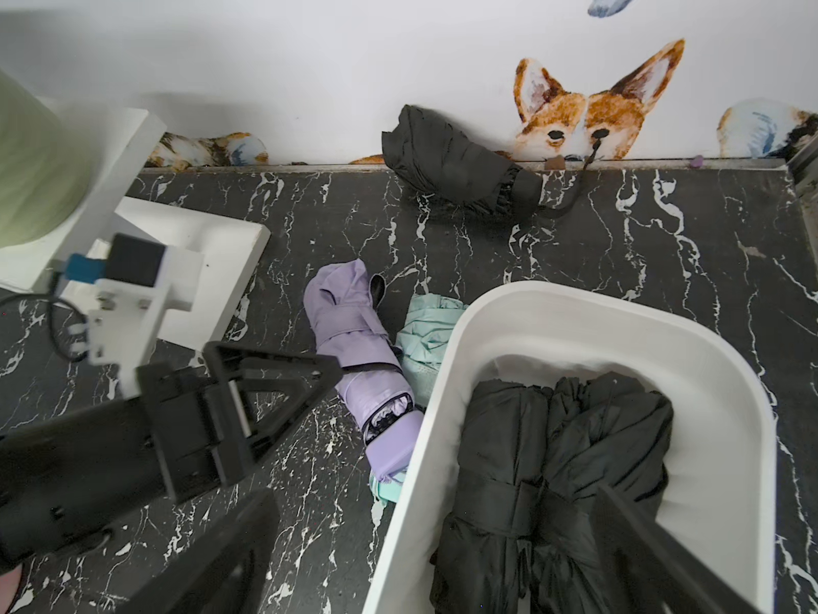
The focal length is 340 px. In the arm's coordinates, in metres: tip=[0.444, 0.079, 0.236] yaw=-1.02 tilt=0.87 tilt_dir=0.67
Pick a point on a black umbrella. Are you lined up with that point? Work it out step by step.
Black umbrella: pixel (485, 546)
Going straight down, the gripper lands at: (468, 483)
Error right in the picture ≈ 0.011 m
Error up in the picture ≈ -0.035 m
Picture right, in the arm's axes = (cos(yaw), sin(yaw)) = (cos(-1.02), sin(-1.02)) = (0.523, -0.852)
Picture up, in the arm's axes = (-sin(yaw), cos(yaw)) = (0.852, 0.523)
Move = error right × picture right + error up × picture up = 0.011 × (0.523, -0.852) + (-0.035) × (0.852, 0.523) = (-0.024, -0.028) m
Target = tip + move = (0.444, 0.079) + (-0.024, -0.028) = (0.420, 0.051) m
Distance to move = √((-0.024)² + (-0.028)²) = 0.037 m
Lined up (within 0.02 m)? 0.037 ≥ 0.02, so no
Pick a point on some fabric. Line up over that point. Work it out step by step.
Fabric: pixel (349, 331)
Going straight down, the gripper lands at: (468, 483)
Error right in the picture ≈ -0.097 m
Error up in the picture ≈ 0.108 m
Picture right, in the arm's axes = (cos(yaw), sin(yaw)) = (cos(-1.02), sin(-1.02)) = (0.523, -0.852)
Picture up, in the arm's axes = (-sin(yaw), cos(yaw)) = (0.852, 0.523)
Move = error right × picture right + error up × picture up = -0.097 × (0.523, -0.852) + 0.108 × (0.852, 0.523) = (0.041, 0.139) m
Target = tip + move = (0.444, 0.079) + (0.041, 0.139) = (0.485, 0.218) m
Distance to move = √(0.041² + 0.139²) = 0.145 m
Lined up to begin with (within 0.02 m)? 0.145 ≥ 0.02, so no
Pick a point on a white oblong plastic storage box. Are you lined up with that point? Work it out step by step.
White oblong plastic storage box: pixel (537, 331)
Going straight down, the gripper lands at: (468, 483)
Error right in the picture ≈ 0.053 m
Error up in the picture ≈ 0.092 m
Picture right, in the arm's axes = (cos(yaw), sin(yaw)) = (cos(-1.02), sin(-1.02)) = (0.523, -0.852)
Picture up, in the arm's axes = (-sin(yaw), cos(yaw)) = (0.852, 0.523)
Move = error right × picture right + error up × picture up = 0.053 × (0.523, -0.852) + 0.092 × (0.852, 0.523) = (0.106, 0.003) m
Target = tip + move = (0.444, 0.079) + (0.106, 0.003) = (0.550, 0.082) m
Distance to move = √(0.106² + 0.003²) = 0.106 m
Lined up (within 0.02 m)? 0.106 ≥ 0.02, so no
